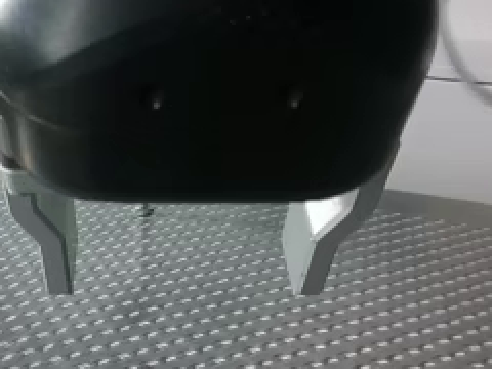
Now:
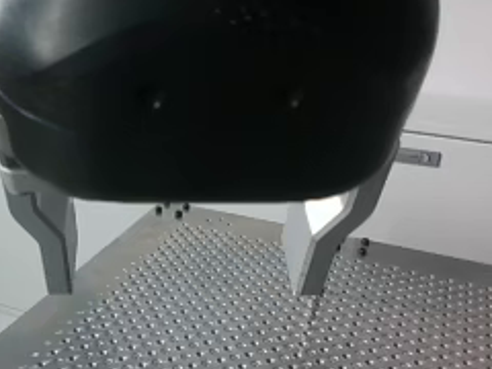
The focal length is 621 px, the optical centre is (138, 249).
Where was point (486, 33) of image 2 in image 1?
out of view
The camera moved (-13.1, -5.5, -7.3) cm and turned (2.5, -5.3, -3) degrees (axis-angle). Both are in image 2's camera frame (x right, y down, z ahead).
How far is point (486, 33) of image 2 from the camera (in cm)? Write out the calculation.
Same point in image 1: out of view, so can't triangulate
Estimated depth ≈ 124.1 cm
